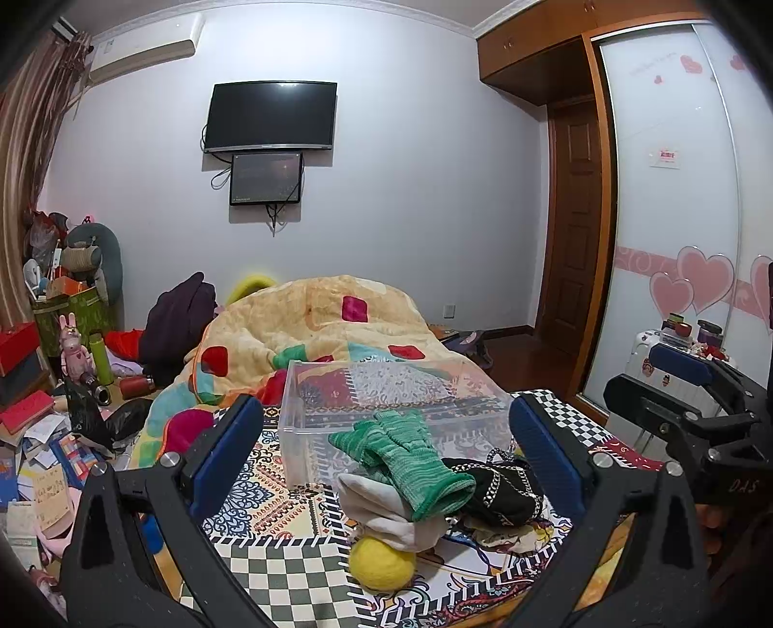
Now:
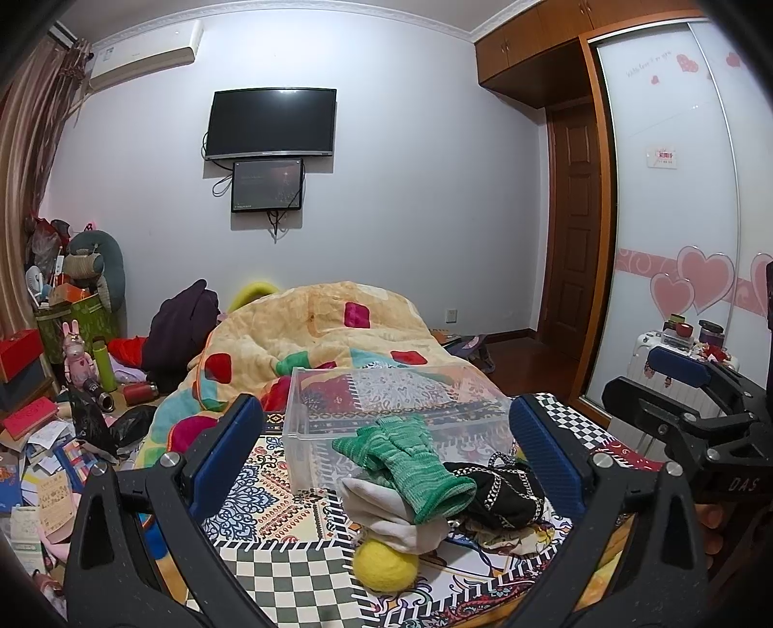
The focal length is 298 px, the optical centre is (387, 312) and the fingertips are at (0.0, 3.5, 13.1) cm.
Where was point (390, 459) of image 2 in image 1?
[388, 455]
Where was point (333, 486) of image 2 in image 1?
[329, 481]
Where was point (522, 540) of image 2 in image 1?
[521, 538]
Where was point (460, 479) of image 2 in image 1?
[459, 476]
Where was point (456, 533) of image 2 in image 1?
[454, 530]
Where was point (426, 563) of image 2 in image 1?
[424, 561]
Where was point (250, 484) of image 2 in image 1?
[246, 479]
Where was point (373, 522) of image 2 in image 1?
[370, 519]
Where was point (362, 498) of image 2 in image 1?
[359, 495]
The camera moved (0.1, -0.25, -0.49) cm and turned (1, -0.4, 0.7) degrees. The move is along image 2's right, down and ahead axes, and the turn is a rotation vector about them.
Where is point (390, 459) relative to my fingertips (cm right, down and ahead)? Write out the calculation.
In image 1: (388, 455)
Lens distortion: small
With the camera's turn undone = (388, 455) rotated by (-1, 0.4, -0.7) degrees = (392, 461)
Shift in x = 392 - 390 = 2 px, too small to triangulate
Depth ≈ 18.5 cm
Right of the camera ≈ 0.2 cm
Down from the camera ≈ 10.1 cm
From the fingertips = (right, down, depth) - fingertips = (0.2, 10.1, 18.5) - (0.0, 3.5, 13.1) = (0.2, 6.6, 5.4) cm
Between the fingers? no
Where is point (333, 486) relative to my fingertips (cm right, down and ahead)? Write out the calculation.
In image 1: (329, 481)
Lens distortion: too large to triangulate
Depth ≈ 26.0 cm
Right of the camera ≈ -5.5 cm
Down from the camera ≈ 17.7 cm
From the fingertips = (right, down, depth) - fingertips = (-5.5, 17.7, 26.0) - (0.0, 3.5, 13.1) = (-5.5, 14.2, 12.9) cm
Between the fingers? no
